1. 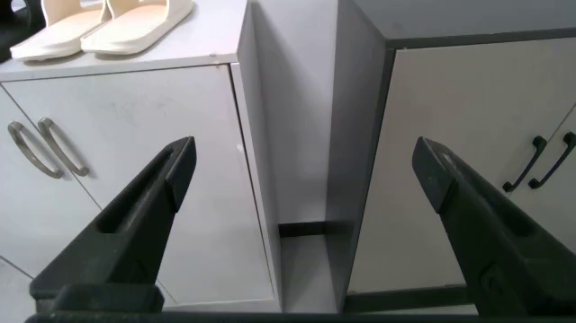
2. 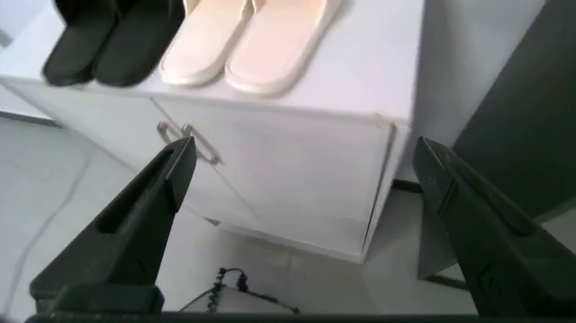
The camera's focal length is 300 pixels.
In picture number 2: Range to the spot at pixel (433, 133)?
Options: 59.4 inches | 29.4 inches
29.4 inches
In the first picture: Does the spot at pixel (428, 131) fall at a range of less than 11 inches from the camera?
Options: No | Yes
No
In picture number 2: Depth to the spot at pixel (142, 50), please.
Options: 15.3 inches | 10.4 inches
15.3 inches
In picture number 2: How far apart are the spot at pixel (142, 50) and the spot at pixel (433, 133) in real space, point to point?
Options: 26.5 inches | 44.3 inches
26.5 inches
